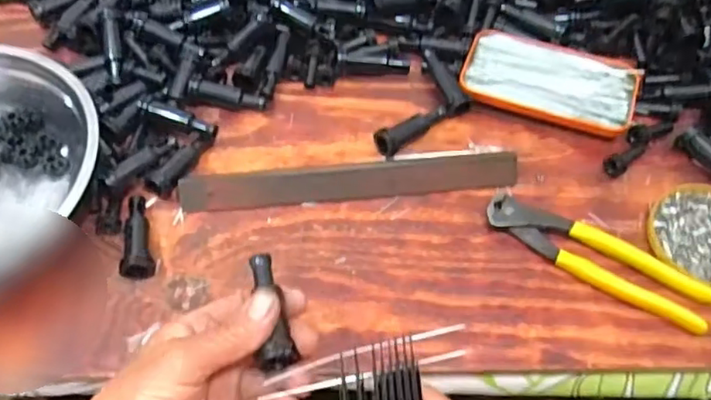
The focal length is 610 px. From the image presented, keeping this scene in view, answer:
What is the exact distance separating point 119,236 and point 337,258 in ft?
0.552

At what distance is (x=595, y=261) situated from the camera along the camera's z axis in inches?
17.99

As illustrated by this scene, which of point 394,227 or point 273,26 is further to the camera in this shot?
point 273,26

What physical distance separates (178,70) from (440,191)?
253 mm

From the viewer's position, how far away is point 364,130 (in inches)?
20.79

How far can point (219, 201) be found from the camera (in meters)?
0.481

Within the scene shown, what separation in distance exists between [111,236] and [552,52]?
1.338 ft

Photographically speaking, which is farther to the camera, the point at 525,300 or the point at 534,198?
the point at 534,198

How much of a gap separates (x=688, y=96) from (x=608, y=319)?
22.0cm

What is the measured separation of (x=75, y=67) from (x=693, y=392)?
57.0 centimetres

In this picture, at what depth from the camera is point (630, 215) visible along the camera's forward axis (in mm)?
481

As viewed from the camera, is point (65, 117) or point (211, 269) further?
point (65, 117)

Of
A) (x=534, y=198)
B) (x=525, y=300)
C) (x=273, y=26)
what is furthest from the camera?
(x=273, y=26)

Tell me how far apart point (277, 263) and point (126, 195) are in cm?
13.5

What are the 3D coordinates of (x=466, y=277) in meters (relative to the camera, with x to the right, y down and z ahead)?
(0.082, 0.057, 0.457)

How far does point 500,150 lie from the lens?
1.673ft

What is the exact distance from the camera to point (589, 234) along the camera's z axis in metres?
0.464

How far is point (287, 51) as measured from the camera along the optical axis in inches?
21.85

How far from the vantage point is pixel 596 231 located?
0.464 meters

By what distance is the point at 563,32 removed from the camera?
54.8 cm

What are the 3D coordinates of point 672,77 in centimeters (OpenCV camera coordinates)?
(28.3, -10.9, 54.7)

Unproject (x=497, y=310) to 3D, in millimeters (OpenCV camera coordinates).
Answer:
(102, 79, 444)

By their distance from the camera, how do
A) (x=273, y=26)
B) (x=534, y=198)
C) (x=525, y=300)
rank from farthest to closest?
(x=273, y=26)
(x=534, y=198)
(x=525, y=300)
